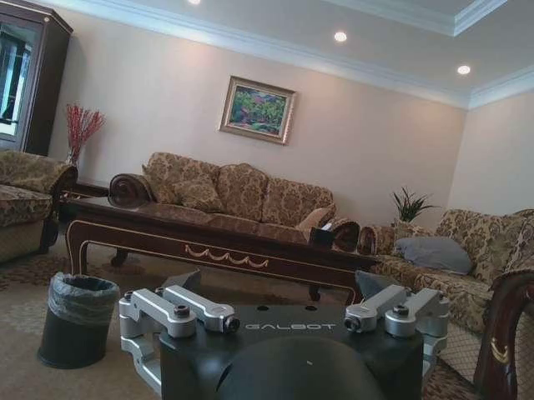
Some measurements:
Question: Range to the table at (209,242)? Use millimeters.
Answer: It's roughly 1749 mm from the lens.

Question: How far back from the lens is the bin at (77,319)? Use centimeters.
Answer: It's 112.2 cm away.

